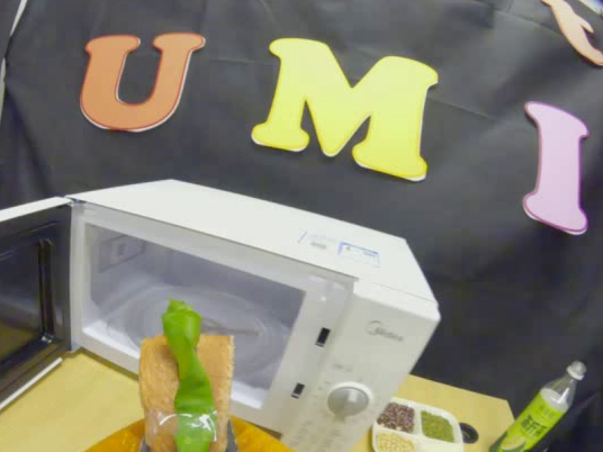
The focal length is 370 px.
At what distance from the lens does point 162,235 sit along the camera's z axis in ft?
1.179

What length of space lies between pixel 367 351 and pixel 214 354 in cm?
22.5

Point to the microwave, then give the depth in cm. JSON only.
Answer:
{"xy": [353, 307], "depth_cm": 31.0}

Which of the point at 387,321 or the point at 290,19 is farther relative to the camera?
the point at 290,19

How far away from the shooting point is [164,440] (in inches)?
3.73

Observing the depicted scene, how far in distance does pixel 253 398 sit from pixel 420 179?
532 mm

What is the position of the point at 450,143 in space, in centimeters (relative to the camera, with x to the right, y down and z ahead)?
(31.1, -19.2, 66.1)

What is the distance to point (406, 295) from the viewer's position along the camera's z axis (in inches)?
13.35

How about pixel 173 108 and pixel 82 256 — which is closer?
pixel 82 256

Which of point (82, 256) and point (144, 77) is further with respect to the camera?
point (144, 77)

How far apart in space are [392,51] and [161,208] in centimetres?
59.1

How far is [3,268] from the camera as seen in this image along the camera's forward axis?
0.909ft

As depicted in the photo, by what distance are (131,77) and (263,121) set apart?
0.305 metres

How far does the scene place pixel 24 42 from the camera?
1.967ft

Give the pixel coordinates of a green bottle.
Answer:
(533, 415)

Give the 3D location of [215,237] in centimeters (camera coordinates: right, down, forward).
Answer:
(-8.5, 1.3, 35.0)

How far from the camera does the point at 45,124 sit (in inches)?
26.12

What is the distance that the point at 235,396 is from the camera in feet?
1.274

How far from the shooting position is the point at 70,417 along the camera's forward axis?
297 millimetres
